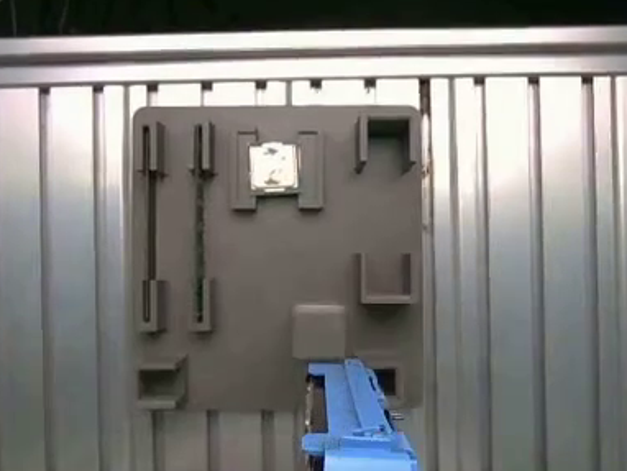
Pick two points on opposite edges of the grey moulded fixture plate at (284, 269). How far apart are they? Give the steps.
Actual size: about 21.9 cm
Opposite edges: (273, 105), (273, 411)
Apparent size = 411 - 105 = 306 px
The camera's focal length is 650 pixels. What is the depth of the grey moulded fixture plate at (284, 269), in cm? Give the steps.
Distance = focal length * actual size / apparent size = 650 * 21.9 / 306 = 46.5 cm
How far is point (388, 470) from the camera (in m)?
0.13
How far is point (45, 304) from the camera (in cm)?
47.5
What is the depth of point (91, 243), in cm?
47.5
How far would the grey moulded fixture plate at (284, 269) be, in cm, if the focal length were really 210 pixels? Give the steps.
Distance = focal length * actual size / apparent size = 210 * 21.9 / 306 = 15.0 cm
